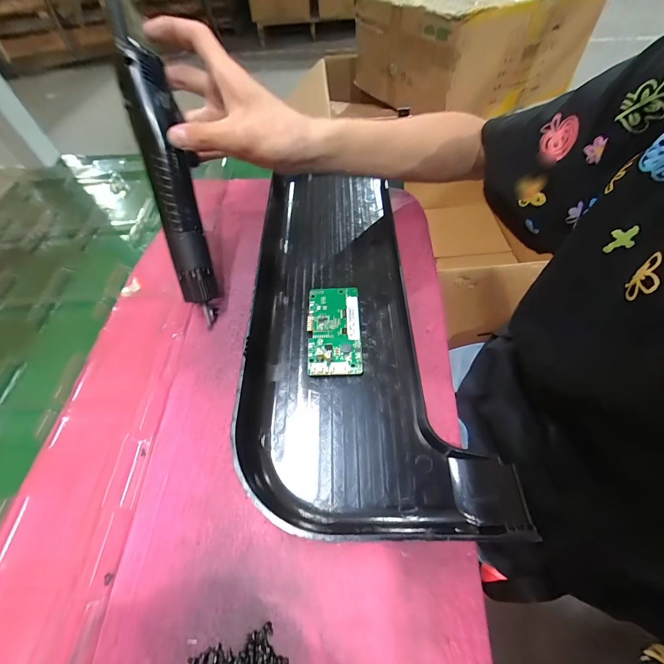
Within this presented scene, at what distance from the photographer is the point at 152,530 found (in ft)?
0.741

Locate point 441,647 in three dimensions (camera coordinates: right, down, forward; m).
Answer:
(0.063, 0.183, 0.187)

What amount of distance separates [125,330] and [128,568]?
0.673 ft

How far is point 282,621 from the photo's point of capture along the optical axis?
0.196 meters

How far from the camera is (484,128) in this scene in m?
0.345

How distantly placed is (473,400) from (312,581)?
31.5 centimetres

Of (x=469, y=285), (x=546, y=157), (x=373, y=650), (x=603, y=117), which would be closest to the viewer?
(x=373, y=650)

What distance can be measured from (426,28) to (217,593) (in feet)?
3.868

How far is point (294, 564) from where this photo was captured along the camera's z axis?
21.1 cm

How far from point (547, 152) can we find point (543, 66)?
2.886ft

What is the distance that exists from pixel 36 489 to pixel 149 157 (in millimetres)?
274

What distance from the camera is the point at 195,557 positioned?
21.7 cm

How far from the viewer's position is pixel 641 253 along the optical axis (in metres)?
0.245

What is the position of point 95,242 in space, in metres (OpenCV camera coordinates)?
(-0.295, -0.111, 0.402)

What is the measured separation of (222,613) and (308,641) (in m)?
0.055

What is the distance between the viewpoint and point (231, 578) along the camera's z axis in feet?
0.689

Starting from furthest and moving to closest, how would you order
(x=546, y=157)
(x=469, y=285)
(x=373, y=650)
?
1. (x=469, y=285)
2. (x=546, y=157)
3. (x=373, y=650)

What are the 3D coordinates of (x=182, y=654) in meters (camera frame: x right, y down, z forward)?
(-0.089, 0.191, 0.191)

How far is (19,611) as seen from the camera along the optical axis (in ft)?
0.668

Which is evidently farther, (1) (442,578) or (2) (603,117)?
(2) (603,117)

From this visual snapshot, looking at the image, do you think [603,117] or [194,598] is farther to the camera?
[603,117]

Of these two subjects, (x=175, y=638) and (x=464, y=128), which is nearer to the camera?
(x=175, y=638)

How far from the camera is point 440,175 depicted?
377 mm
